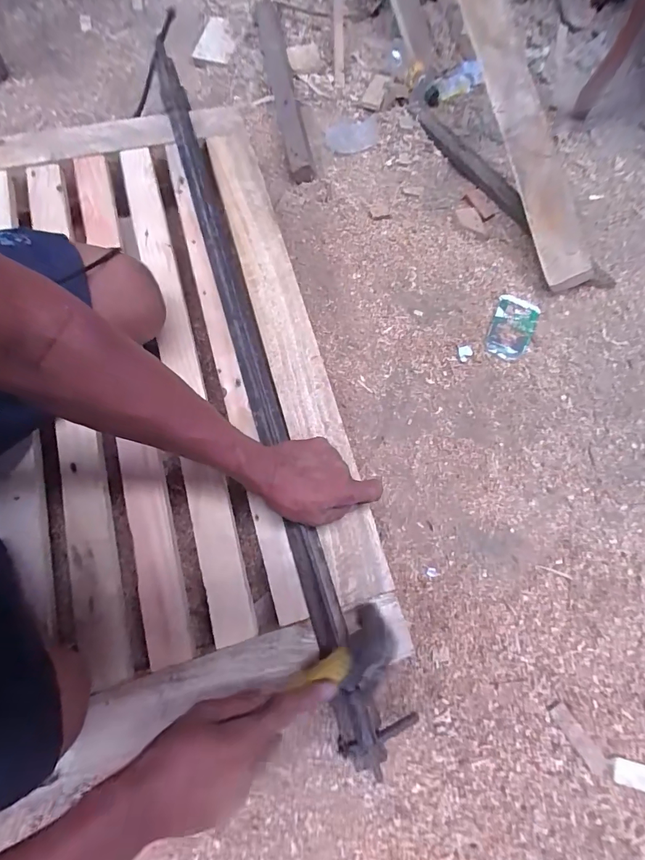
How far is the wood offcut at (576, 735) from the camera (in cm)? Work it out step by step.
Endpoints: (554, 705), (606, 774)
Real size ≈ 10.7 cm
Size in pixels = √((606 - 554)² + (774 - 705)²) = 86 px
Focal length ≈ 390 px
Depth = focal length × real size / size in pixels = 390 × 10.7 / 86 = 48.5 cm
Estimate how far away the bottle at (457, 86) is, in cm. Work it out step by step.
Endpoints: (426, 102), (481, 66)
Real size ≈ 15.4 cm
Size in pixels = √((481 - 426)² + (102 - 66)²) = 66 px
Depth = focal length × real size / size in pixels = 390 × 15.4 / 66 = 91.0 cm
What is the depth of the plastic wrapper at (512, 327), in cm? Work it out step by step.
Endpoints: (523, 299), (501, 359)
Real size ≈ 11.5 cm
Size in pixels = √((523 - 501)² + (359 - 299)²) = 64 px
Depth = focal length × real size / size in pixels = 390 × 11.5 / 64 = 70.1 cm
